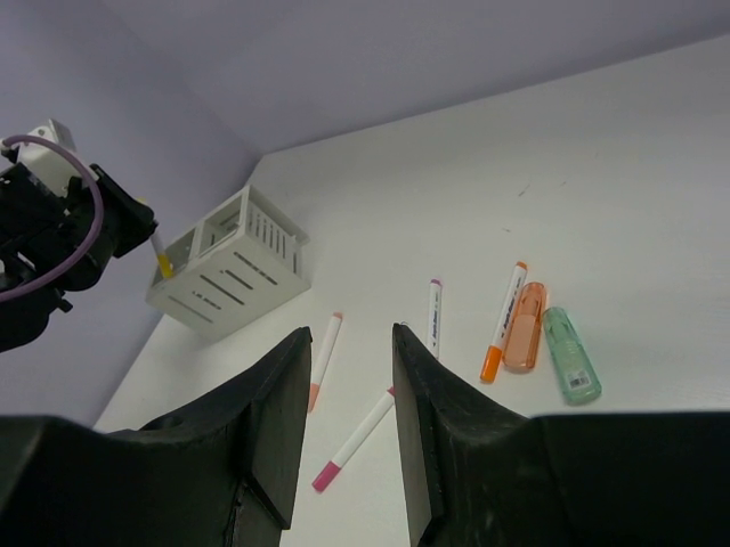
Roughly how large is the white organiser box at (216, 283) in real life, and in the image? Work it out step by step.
Physical span: about 21.6 cm
Opposite edges: (172, 317), (293, 224)
Span in pixels = sqrt((293 - 172)^2 + (317 - 224)^2) = 153 px
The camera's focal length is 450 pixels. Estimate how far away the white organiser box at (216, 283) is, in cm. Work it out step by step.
Depth = focal length * physical span / span in pixels = 450 * 21.6 / 153 = 63.5 cm
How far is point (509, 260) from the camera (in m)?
0.453
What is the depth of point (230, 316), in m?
0.649
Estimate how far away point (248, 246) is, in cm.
56.3
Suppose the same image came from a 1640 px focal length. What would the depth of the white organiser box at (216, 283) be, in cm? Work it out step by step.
Depth = focal length * physical span / span in pixels = 1640 * 21.6 / 153 = 231.5 cm
